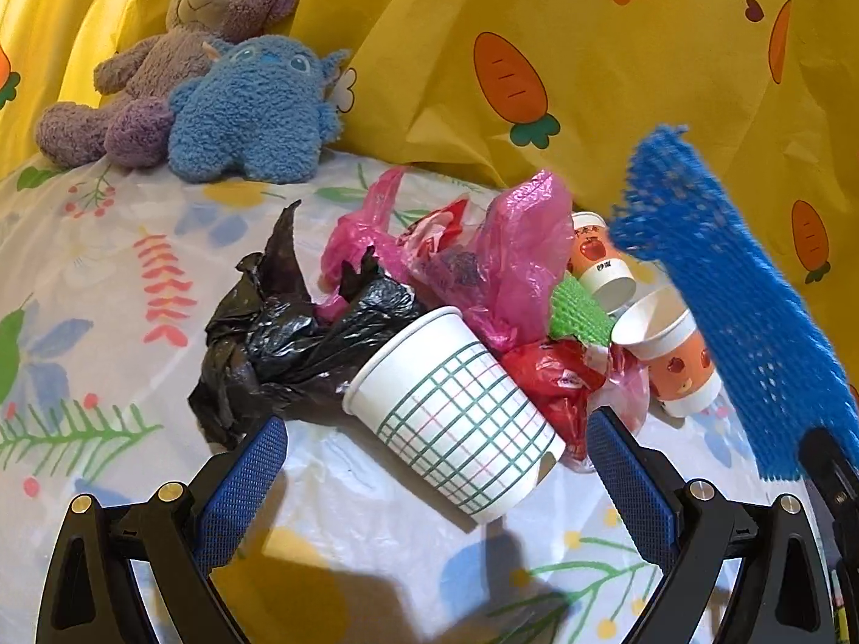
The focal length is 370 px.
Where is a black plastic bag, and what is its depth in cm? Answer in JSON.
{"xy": [283, 332], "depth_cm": 14.2}
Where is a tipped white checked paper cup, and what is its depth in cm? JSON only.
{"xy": [459, 412], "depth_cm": 13.1}
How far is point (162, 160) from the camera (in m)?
0.293
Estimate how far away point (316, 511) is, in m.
0.133
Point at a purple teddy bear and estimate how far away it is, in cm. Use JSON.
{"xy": [185, 47], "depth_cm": 30.0}
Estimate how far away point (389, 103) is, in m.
0.350
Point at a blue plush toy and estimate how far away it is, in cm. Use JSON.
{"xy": [253, 107], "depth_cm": 28.9}
